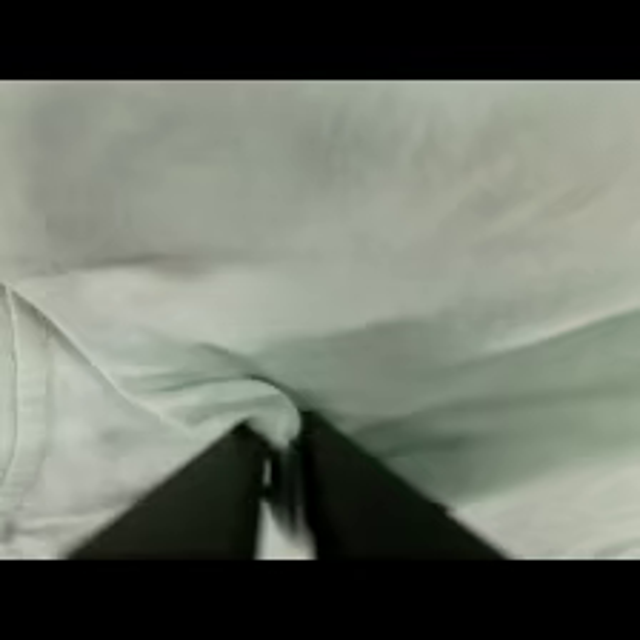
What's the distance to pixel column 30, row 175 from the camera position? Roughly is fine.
140 millimeters

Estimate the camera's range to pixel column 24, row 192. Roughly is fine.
142 millimeters

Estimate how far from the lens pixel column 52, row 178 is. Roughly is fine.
141 millimeters

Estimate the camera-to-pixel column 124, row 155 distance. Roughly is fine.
140 millimeters

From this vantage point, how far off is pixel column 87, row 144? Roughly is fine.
137 millimeters

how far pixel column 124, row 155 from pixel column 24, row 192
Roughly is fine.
22 millimeters

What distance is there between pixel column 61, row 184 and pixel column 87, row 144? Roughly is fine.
11 millimeters

